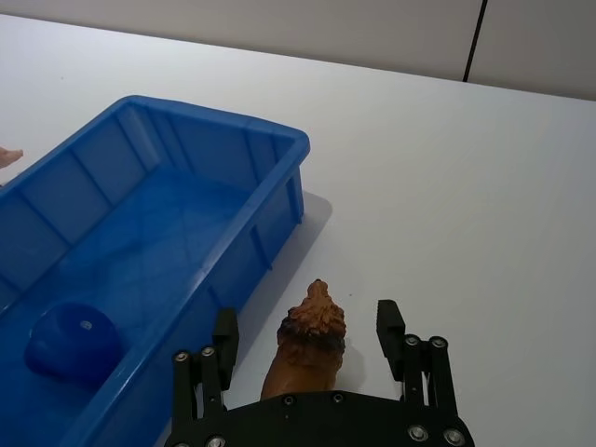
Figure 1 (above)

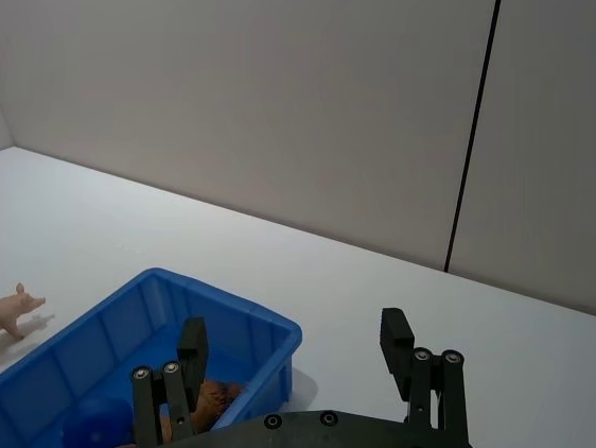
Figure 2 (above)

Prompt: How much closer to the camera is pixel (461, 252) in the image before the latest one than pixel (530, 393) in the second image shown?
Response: 10.7 cm

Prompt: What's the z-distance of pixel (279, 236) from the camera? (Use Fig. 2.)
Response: 57.9 cm

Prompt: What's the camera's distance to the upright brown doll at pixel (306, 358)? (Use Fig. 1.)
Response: 16.4 cm

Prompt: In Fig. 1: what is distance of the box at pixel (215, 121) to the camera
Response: 27.0 cm

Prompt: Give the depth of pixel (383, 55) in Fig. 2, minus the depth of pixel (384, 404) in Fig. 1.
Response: 32.6 cm

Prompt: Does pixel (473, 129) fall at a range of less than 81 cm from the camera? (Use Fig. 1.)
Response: yes

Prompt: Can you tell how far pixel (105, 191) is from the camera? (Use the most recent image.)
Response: 71.0 cm

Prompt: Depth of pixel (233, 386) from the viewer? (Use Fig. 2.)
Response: 33.4 cm

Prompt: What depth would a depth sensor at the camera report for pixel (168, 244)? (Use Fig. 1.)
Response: 28.8 cm

